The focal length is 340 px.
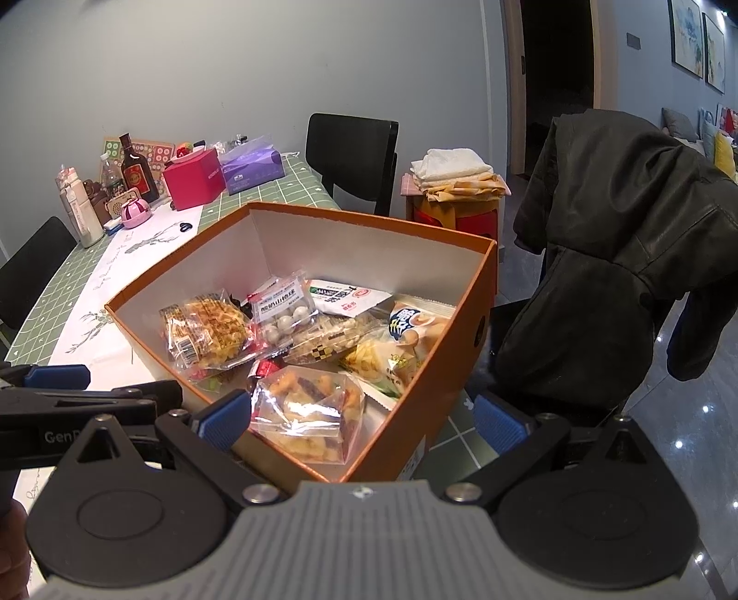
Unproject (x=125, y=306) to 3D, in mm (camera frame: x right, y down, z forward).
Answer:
(-237, -4, 284)

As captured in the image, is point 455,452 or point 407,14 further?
point 407,14

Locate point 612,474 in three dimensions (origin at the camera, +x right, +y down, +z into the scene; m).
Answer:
(0.051, 0.034, 0.051)

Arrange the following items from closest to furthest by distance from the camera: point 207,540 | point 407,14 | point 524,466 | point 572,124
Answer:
point 207,540 < point 524,466 < point 572,124 < point 407,14

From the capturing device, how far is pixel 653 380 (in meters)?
0.98

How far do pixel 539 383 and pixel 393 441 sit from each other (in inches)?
20.43

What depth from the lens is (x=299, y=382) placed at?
0.23 m

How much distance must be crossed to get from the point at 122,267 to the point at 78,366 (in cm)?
52.8

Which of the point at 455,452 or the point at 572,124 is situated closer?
the point at 455,452

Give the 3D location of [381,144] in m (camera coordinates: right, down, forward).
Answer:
(0.034, -0.326, 0.628)

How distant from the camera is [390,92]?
3.327 feet

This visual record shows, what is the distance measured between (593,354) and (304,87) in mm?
1061

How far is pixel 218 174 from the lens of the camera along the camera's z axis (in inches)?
30.99

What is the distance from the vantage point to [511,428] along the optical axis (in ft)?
0.31

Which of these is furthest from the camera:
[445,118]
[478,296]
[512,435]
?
[445,118]

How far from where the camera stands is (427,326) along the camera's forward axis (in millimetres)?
267

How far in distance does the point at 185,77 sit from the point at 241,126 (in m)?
0.26

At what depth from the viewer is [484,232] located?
103.6 cm

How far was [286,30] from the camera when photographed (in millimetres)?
783

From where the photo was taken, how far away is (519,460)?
0.07 metres

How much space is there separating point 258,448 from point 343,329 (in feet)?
0.50

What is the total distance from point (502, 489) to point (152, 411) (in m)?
0.13

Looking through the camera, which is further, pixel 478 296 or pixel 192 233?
pixel 192 233
